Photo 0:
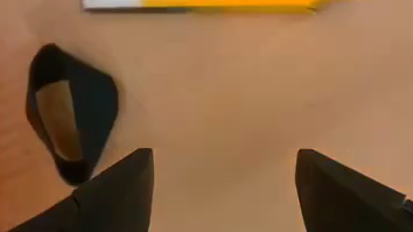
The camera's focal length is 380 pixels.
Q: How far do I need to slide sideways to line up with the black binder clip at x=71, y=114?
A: left by 6 cm
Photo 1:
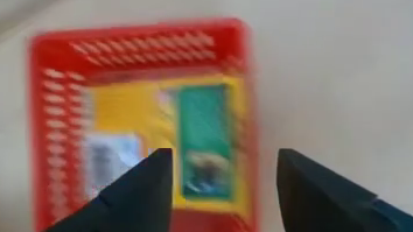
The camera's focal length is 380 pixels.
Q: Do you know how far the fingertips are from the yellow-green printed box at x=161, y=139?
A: 10 cm
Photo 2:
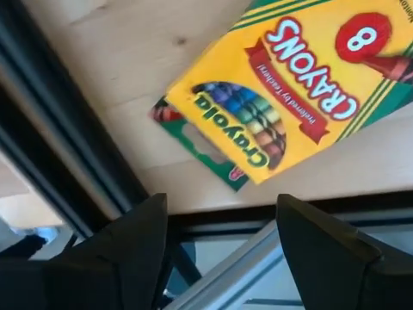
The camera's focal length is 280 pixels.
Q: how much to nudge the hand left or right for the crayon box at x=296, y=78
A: right by 3 cm
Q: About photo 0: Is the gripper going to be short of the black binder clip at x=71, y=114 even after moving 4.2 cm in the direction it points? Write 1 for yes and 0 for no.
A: 1
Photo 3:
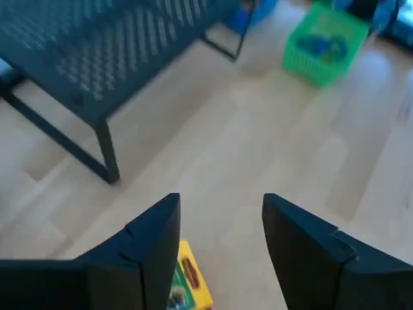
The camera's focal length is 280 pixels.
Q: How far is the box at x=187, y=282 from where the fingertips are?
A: 20 cm
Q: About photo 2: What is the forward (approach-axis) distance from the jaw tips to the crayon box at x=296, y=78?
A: 3 cm
